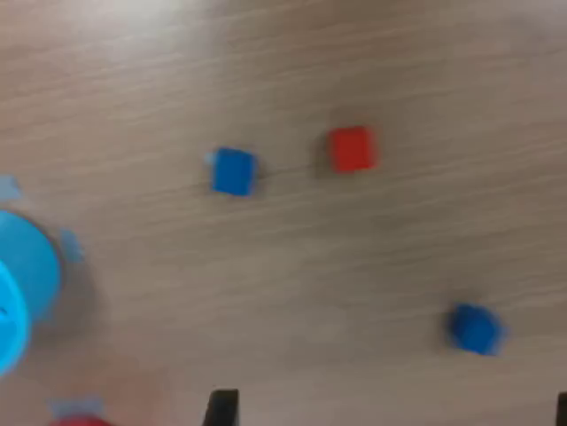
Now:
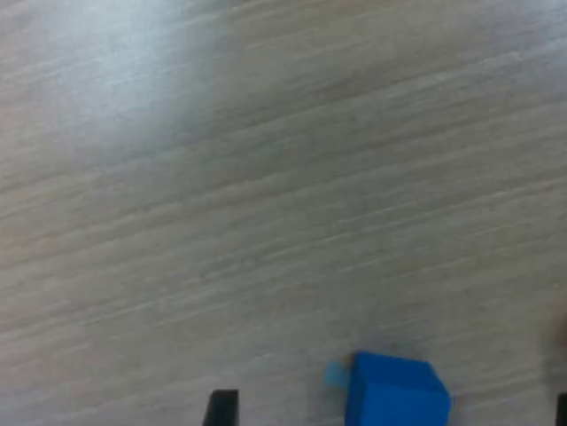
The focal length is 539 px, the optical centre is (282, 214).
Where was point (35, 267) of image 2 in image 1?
[60, 92]
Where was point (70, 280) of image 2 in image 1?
[78, 101]
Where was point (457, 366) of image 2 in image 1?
[271, 158]
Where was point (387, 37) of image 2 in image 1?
out of view
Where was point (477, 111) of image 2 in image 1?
[285, 28]
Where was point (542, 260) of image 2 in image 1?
[313, 107]
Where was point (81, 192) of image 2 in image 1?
[85, 54]
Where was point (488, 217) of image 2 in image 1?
[289, 83]
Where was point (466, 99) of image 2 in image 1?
[280, 22]
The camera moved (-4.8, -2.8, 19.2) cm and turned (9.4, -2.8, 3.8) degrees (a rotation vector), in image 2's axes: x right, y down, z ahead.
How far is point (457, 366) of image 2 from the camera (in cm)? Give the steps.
Match in image 1: (271, 158)
Lens distortion: small
Without the rotation = (271, 158) rotated by (-9.4, 2.8, -3.8) degrees = (297, 247)
Parallax in x = 297 - 457 = -160 px
Pixels from centre = 297 - 282 = 15 px
Depth = (focal length * move right - pixels from centre * move ahead) / parallax = (539 * (-4.8) - 15 * 19.2) / (-160) = (-2587.2 - 288) / (-160) = -2875.2 / (-160) = 18.0 cm
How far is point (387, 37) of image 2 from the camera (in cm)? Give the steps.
Match in image 1: out of view, so can't triangulate
Estimated depth ≈ 17.0 cm
